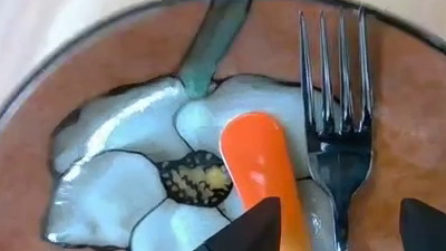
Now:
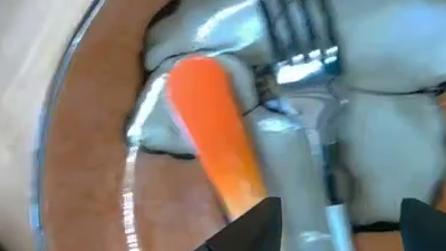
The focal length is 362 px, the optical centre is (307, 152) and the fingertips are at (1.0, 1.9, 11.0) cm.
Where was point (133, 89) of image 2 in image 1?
[47, 193]
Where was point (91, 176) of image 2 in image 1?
out of view
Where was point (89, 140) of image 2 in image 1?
[7, 245]
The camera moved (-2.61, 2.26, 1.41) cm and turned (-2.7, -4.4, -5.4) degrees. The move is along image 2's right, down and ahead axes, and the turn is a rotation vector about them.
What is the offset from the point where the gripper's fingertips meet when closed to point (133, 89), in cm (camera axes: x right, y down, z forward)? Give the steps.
Same point in image 1: (47, 193)
Lens distortion: small
Corrected for the turn = (47, 193) rotated by (2.7, 4.4, 5.4) degrees = (86, 152)
Parallax in y = 152 - 89 = 63 px
Pixels from centre = 152 - 152 = 0 px
Depth = (focal length * move down - pixels from centre * move ahead) / parallax = (362 * 2.26 - 0 * 1.41) / 63 = (818.12 - 0) / 63 = 818.12 / 63 = 13.0 cm
Right of the camera = (x - centre x) * depth / focal length = (133 - 307) * 13.0 / 362 = -6.2 cm
Down from the camera = (y - centre y) * depth / focal length = (89 - 152) * 13.0 / 362 = -2.3 cm
From the fingertips = (right, down, depth) - fingertips = (-6.2, -2.3, 13.0) - (1.0, 1.9, 11.0) = (-7.2, -4.2, 2.0) cm
Is that point where the fingertips would close? no
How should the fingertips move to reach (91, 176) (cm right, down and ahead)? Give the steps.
Same point in image 1: out of view, so can't triangulate
Depth by eye ≈ 13.7 cm
Right of the camera = (x - centre x) * depth / focal length = (91 - 307) * 13.7 / 362 = -8.2 cm
Down from the camera = (y - centre y) * depth / focal length = (176 - 152) * 13.7 / 362 = 0.9 cm
From the fingertips = (right, down, depth) - fingertips = (-8.2, 0.9, 13.7) - (1.0, 1.9, 11.0) = (-9.2, -1.0, 2.7) cm
Is that point where the fingertips would close? no
